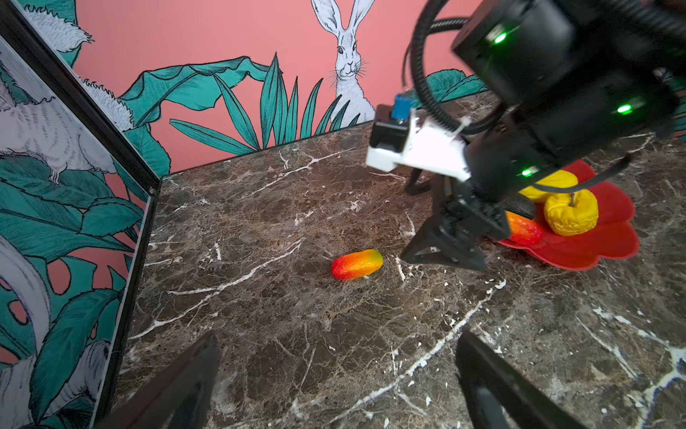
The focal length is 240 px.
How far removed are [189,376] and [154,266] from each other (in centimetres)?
45.1

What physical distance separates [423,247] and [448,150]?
8.9 centimetres

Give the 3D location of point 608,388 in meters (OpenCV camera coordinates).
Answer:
(0.311, 0.194, 0.277)

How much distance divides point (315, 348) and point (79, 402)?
32.8 cm

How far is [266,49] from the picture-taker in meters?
0.498

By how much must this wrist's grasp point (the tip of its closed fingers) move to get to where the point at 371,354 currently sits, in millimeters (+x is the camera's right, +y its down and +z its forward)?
(46, 130, 223)

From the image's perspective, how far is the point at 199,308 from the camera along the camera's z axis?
0.374 meters

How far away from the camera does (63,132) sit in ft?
1.362

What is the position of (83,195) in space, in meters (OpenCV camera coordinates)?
(-0.442, -0.019, 0.419)

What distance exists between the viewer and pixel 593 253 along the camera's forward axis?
343 millimetres

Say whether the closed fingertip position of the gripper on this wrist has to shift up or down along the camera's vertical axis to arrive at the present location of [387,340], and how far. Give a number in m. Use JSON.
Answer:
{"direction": "down", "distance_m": 0.117}

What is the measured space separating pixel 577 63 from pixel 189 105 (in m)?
0.609

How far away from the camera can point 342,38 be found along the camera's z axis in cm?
52.7

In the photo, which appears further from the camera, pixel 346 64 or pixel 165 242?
pixel 346 64

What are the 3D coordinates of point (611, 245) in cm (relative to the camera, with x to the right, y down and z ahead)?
(39.3, 5.1, 34.5)

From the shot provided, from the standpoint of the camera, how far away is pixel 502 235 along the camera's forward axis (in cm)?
21.9

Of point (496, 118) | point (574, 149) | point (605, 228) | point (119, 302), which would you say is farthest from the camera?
point (119, 302)

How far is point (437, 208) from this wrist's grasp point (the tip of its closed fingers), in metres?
0.165

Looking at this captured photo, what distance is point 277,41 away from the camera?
496mm

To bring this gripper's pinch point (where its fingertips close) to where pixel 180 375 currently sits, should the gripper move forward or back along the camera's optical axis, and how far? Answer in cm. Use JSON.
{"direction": "back", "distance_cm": 2.4}

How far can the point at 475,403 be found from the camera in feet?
0.276

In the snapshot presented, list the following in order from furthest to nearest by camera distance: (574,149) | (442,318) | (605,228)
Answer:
(605,228), (442,318), (574,149)

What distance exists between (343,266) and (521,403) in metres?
0.307

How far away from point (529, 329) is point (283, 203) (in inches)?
17.13

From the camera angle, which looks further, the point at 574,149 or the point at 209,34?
the point at 209,34

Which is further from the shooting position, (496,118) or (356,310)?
(356,310)

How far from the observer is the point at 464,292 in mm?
355
